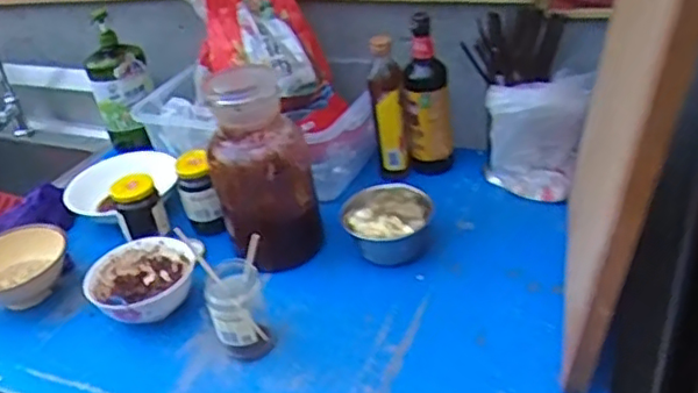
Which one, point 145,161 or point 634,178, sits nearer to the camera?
point 634,178

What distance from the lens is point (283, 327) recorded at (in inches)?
35.21

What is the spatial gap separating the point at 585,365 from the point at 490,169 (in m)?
0.430

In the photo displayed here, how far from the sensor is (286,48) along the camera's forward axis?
1115mm

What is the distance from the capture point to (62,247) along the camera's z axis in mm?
1014

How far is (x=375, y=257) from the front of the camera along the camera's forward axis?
95.0 centimetres

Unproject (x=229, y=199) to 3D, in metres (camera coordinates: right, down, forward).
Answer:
(-0.166, 0.004, 0.951)

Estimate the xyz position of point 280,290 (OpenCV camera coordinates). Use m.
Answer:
(-0.095, 0.131, 0.954)

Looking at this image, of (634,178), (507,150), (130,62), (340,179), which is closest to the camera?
(634,178)

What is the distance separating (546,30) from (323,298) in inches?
21.28

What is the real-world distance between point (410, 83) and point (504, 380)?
503 millimetres

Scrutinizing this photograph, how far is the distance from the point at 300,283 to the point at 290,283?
1.5cm

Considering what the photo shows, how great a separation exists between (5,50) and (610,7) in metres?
1.306

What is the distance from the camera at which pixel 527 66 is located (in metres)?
1.097

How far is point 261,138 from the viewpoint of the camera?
90.2cm

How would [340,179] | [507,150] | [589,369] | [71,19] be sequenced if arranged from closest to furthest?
[589,369] → [507,150] → [340,179] → [71,19]

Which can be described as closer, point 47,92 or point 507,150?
point 507,150

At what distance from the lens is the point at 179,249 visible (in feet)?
3.196

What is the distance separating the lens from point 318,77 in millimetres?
1145

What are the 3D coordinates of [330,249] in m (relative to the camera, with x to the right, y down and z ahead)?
(-0.027, 0.080, 1.025)

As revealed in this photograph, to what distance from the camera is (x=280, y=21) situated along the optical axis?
113.1 centimetres

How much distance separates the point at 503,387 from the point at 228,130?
466 mm
